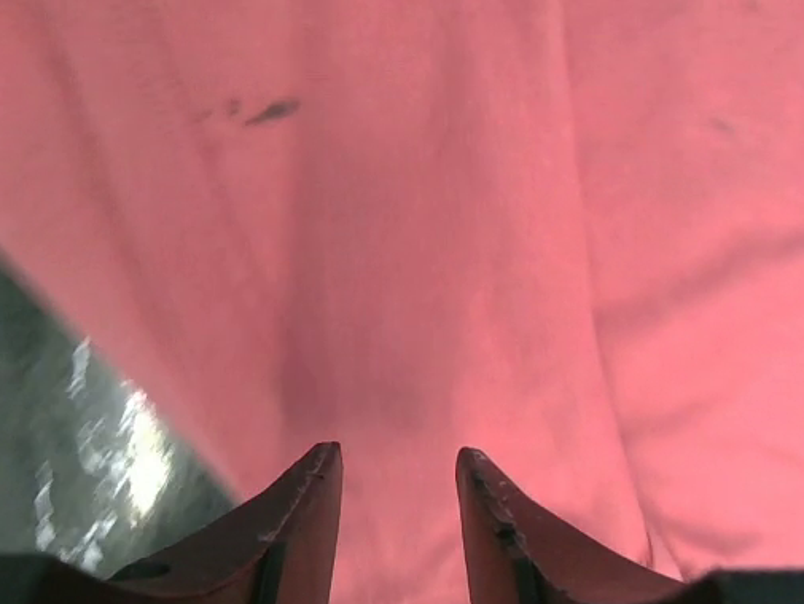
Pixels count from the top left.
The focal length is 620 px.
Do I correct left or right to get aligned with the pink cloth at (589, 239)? right
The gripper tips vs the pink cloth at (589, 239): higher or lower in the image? lower
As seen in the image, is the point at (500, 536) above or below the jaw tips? below
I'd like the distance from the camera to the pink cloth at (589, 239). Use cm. 17.1
